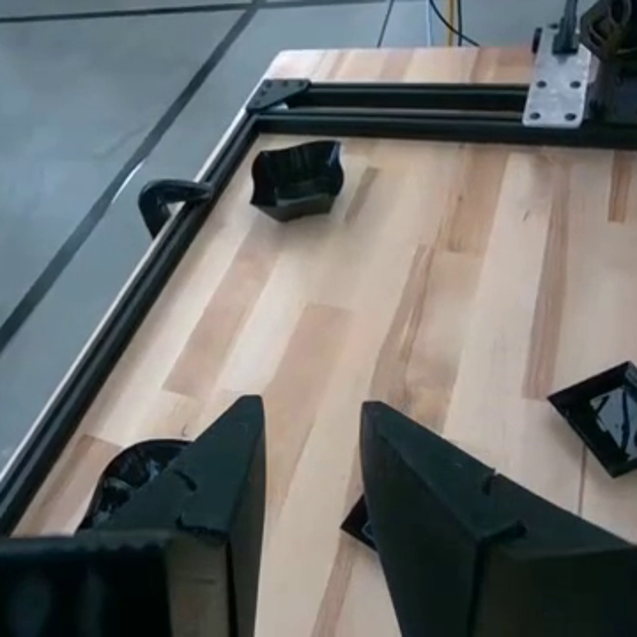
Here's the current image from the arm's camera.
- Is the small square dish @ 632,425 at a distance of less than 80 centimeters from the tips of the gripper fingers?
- Yes.
